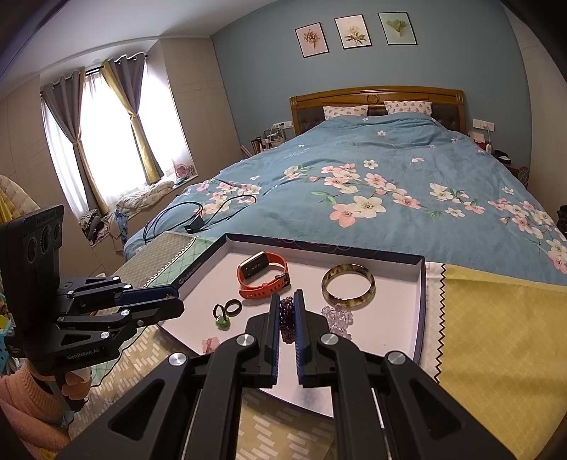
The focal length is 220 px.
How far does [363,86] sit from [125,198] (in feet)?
8.872

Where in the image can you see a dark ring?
(234,306)

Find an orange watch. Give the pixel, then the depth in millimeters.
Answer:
(264, 274), 296 millimeters

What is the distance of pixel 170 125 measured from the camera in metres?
2.053

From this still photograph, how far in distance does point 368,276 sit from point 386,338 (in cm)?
8.2

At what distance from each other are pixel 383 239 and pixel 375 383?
0.394 m

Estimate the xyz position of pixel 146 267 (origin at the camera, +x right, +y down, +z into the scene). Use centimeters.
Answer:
(-28.8, 4.7, 38.8)

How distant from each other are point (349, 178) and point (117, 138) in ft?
8.248

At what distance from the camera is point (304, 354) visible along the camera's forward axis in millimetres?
76

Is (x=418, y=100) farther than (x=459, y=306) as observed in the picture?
Yes

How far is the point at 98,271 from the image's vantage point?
148.9 cm

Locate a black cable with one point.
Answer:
[197, 213]

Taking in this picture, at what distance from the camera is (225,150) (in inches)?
102.65

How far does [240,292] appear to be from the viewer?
25.8 centimetres

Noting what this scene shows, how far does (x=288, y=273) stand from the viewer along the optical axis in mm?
288

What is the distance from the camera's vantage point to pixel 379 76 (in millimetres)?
1465

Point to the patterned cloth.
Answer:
(496, 336)

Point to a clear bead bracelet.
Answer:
(338, 315)

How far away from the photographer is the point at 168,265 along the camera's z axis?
0.378 metres

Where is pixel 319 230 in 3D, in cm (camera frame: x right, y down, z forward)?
(7.8, -3.2, 47.8)

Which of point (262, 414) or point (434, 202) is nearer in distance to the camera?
point (262, 414)

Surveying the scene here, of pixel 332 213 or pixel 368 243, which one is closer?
pixel 368 243

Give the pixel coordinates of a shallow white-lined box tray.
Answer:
[400, 333]
